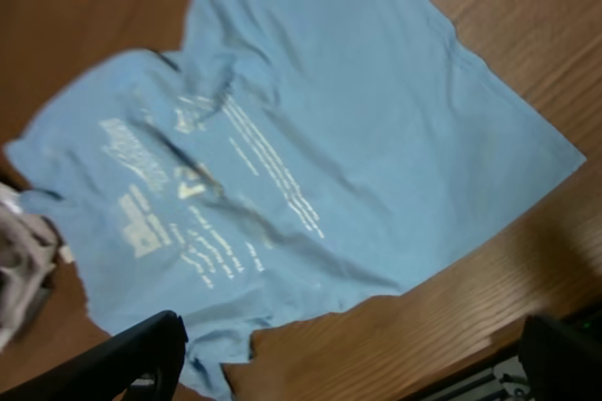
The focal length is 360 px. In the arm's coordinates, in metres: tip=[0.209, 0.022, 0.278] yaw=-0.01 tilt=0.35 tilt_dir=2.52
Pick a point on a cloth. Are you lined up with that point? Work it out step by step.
Cloth: at (272, 168)
Going straight down, the gripper lands at: (437, 171)
Offset right in the picture ~ -0.188 m
Offset up in the picture ~ -0.007 m
Picture right, in the arm's axes = (cos(yaw), sin(yaw)) = (cos(-0.01), sin(-0.01)) = (1.000, -0.010)
Picture up, in the arm's axes = (-sin(yaw), cos(yaw)) = (0.010, 1.000)
Move = offset right * picture right + offset up * picture up = -0.188 * (1.000, -0.010) + (-0.007) * (0.010, 1.000) = (-0.188, -0.005) m
Target = tip + move = (0.209, 0.022) + (-0.188, -0.005) = (0.021, 0.017) m
Distance to move = sqrt((-0.188)**2 + (-0.005)**2) = 0.188 m
Lined up (within 0.02 m)? 0.188 >= 0.02, so no
